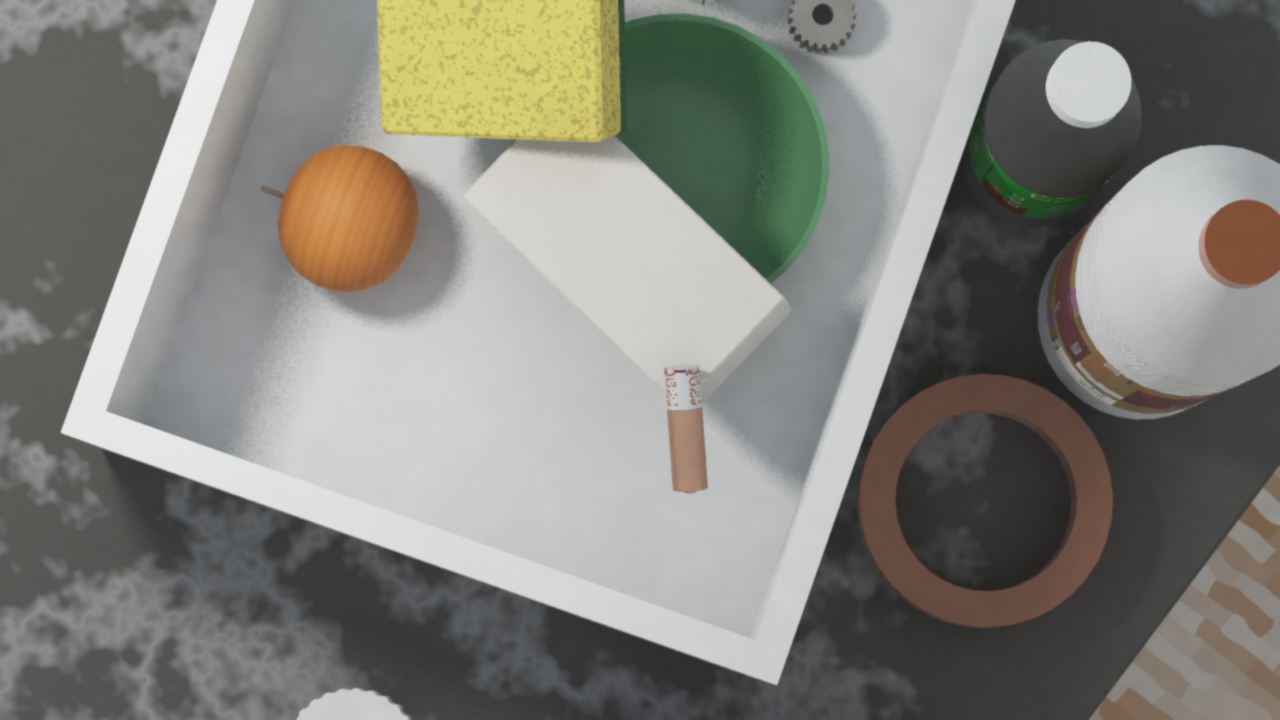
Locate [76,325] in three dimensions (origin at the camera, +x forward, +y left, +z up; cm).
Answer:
(174.3, 24.0, 1.5)

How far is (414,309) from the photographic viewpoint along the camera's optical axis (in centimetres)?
174.0

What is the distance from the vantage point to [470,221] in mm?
1743

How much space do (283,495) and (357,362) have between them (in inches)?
5.26

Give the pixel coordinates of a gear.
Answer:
(818,32)

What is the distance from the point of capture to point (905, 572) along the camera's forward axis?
1711 mm

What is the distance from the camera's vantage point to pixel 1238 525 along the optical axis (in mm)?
2468

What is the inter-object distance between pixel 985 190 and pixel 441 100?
232 millimetres

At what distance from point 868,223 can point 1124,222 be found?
256 mm

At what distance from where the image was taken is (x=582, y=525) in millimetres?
1733

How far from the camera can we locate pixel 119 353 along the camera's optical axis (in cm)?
162.2

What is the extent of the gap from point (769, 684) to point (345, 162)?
284 mm

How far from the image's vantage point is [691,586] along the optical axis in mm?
1731

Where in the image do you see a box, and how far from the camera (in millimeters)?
[629, 255], 1660 millimeters

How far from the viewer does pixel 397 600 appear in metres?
1.734

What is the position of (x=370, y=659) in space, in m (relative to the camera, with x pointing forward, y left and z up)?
(1.733, 0.114, -0.127)
